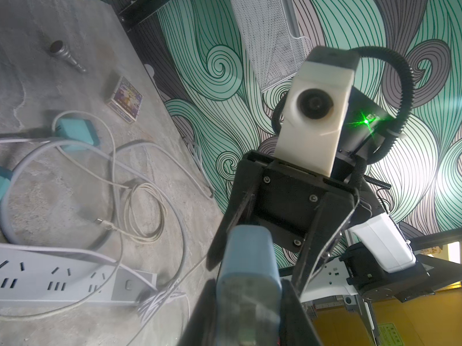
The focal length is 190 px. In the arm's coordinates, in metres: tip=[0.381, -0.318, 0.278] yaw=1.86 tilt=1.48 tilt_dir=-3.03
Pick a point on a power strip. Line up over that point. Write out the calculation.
Power strip: at (16, 278)
Going straight down, the gripper lands at: (245, 286)
Gap right in the image ~ -0.022 m
Gap up in the image ~ 0.049 m
Image right, in the arm's axes = (cos(yaw), sin(yaw)) = (cos(1.86), sin(1.86)) = (-0.285, 0.958)
Image up, in the arm's axes = (-sin(yaw), cos(yaw)) = (-0.958, -0.285)
Move = gap right * image right + gap up * image up = -0.022 * (-0.285, 0.958) + 0.049 * (-0.958, -0.285) = (-0.041, -0.035) m
Goal = tip + move = (0.381, -0.318) + (-0.041, -0.035) = (0.340, -0.353) m
Distance to move = sqrt((-0.041)**2 + (-0.035)**2) = 0.054 m
Lined up already (within 0.02 m)? 0.054 >= 0.02, so no
